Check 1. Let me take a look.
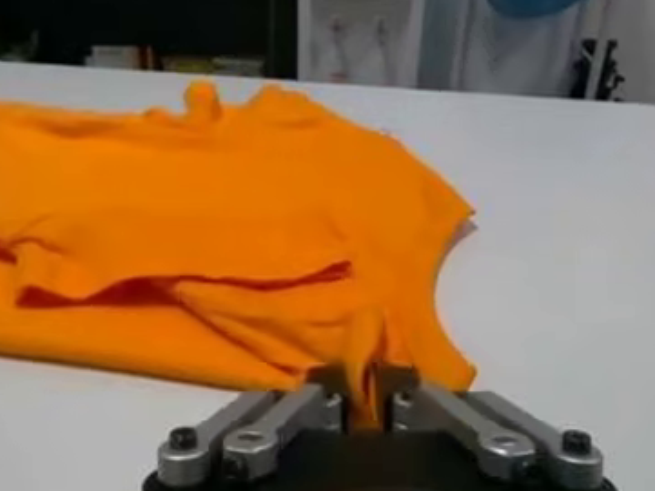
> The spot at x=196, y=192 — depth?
37.7 cm
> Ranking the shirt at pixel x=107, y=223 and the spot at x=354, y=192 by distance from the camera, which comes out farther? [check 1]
The spot at x=354, y=192
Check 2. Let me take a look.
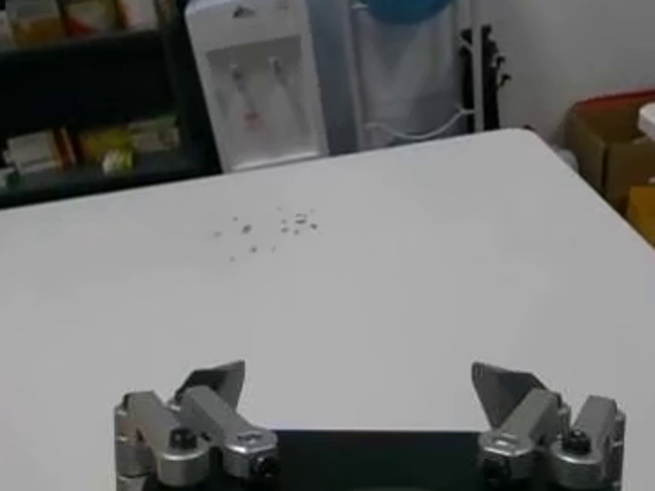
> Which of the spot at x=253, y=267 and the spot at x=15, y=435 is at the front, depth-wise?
The spot at x=15, y=435
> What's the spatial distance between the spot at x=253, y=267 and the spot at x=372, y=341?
15.6 cm
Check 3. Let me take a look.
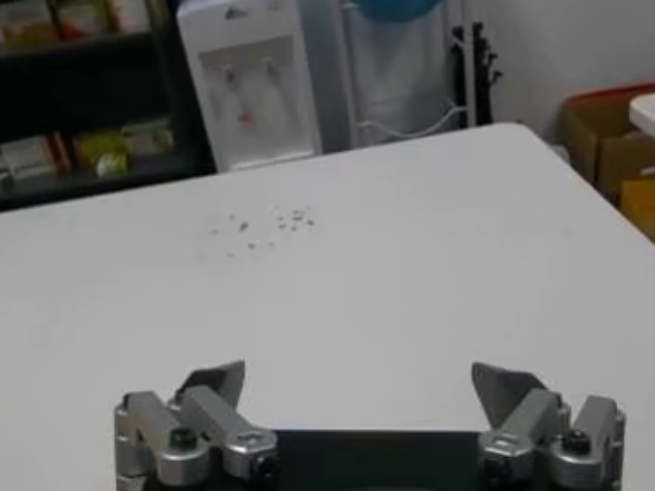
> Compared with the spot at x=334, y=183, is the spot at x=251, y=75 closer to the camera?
No
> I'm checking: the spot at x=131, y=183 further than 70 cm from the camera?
Yes
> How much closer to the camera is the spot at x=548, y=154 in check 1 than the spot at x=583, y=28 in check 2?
143.4 cm
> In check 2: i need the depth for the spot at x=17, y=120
189.4 cm
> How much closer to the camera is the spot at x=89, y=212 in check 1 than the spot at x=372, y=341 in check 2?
9.9 cm
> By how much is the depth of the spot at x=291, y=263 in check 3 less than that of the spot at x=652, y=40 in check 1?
116.0 cm
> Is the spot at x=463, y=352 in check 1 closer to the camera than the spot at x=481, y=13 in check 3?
Yes
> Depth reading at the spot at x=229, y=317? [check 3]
47.6 cm
